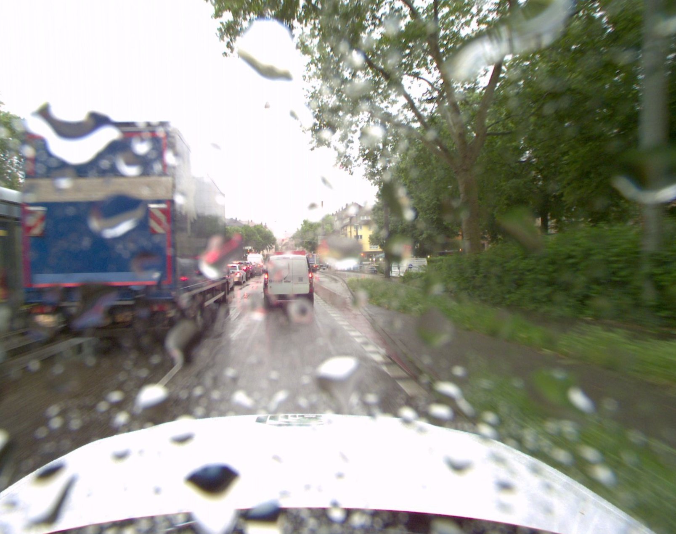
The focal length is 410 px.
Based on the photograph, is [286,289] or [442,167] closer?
[286,289]

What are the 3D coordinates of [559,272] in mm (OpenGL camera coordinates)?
(5191, -129, -10601)

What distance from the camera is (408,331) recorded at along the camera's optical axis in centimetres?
877

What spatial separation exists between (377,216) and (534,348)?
148 ft

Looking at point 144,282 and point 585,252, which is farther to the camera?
point 585,252

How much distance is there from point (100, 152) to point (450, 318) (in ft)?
25.6

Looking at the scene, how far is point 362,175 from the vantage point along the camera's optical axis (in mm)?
23995

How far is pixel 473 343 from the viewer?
7350 millimetres

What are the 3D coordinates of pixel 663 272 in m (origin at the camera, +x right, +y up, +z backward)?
(5.67, -0.09, -8.11)

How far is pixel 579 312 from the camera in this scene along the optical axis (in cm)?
1006

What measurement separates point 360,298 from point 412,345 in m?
8.67

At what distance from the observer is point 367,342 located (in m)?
7.58

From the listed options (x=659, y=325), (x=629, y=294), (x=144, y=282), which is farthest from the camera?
(x=629, y=294)

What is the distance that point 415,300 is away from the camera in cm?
1252

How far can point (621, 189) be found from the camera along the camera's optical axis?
23.0 meters

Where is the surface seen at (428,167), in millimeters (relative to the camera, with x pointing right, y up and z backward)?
(4503, 5143, -22058)

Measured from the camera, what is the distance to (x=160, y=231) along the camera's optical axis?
253 inches

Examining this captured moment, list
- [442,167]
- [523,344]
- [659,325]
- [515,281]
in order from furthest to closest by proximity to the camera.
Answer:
[442,167] → [515,281] → [659,325] → [523,344]

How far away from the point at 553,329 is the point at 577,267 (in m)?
2.36

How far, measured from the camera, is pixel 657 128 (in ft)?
27.2

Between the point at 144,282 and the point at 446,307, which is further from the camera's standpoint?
the point at 446,307

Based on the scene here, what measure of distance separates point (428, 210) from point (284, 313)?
28.6 m

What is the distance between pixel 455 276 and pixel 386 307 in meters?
4.52
